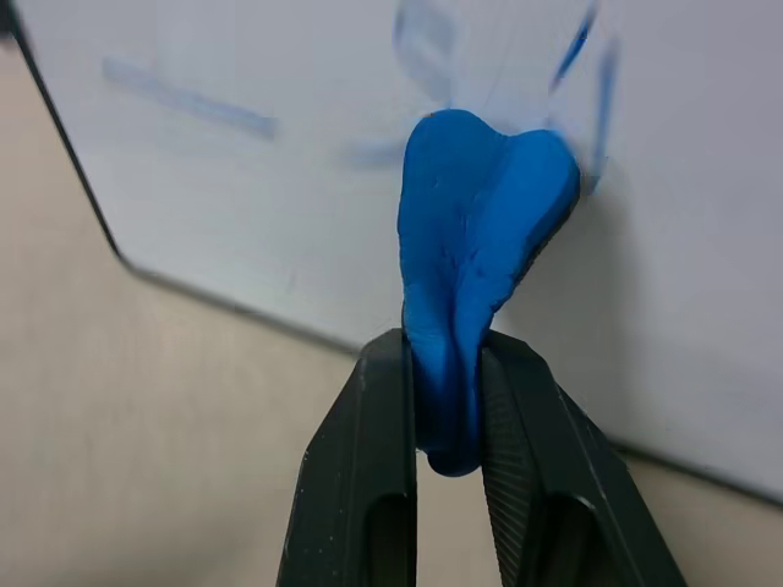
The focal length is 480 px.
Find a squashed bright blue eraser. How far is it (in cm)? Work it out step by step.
Position in the image: (487, 195)
Edges: (426, 451), (501, 133)
Size in the image = sqrt((501 - 426)^2 + (451 - 133)^2) = 327 px
Real size ≈ 6.2 cm
Depth = focal length * real size / size in the image = 480 * 6.2 / 327 = 9.1 cm
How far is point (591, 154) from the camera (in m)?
0.100
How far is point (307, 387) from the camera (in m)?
0.166
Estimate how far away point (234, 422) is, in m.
0.161
